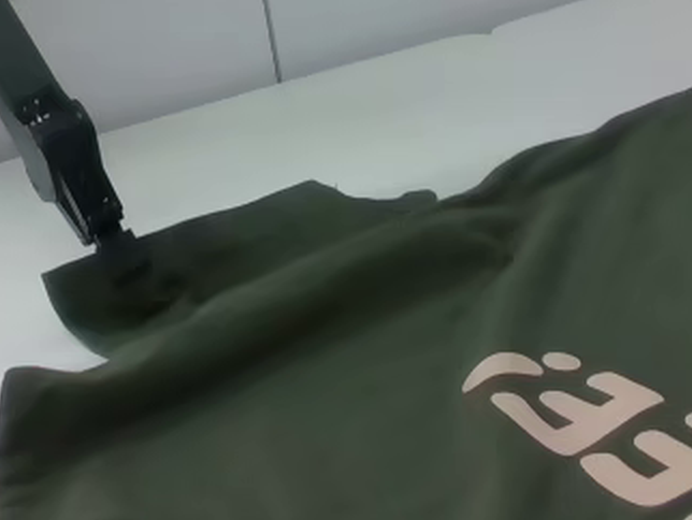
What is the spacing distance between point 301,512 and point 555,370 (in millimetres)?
116

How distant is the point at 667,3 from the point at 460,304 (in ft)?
1.664

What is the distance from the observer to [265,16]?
3.084 ft

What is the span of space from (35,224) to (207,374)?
28.1 centimetres

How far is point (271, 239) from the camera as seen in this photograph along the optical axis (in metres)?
0.643

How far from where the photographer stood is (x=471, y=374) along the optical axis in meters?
0.487

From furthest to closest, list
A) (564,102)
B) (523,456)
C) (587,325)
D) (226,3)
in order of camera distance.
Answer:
1. (226,3)
2. (564,102)
3. (587,325)
4. (523,456)

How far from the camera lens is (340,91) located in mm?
899

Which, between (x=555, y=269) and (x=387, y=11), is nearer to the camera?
(x=555, y=269)

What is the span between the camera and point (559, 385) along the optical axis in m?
0.474

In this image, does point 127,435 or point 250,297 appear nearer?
point 127,435

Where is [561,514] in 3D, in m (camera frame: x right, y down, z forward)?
(0.064, 0.076, 0.405)

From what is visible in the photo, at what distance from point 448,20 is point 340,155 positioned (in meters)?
0.271

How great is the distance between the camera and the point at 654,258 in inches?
21.94

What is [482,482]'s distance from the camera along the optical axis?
424 mm

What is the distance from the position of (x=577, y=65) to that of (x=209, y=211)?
11.20 inches

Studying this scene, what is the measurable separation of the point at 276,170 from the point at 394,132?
3.20 inches

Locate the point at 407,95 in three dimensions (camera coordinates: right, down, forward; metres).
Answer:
(0.041, -0.109, 0.860)

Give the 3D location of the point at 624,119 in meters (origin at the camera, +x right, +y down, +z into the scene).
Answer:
(0.149, -0.076, 0.709)

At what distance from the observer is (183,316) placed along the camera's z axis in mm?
557

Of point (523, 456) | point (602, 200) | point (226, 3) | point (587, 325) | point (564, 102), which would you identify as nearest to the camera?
point (523, 456)

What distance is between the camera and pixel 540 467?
0.428m

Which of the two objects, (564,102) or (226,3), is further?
(226,3)
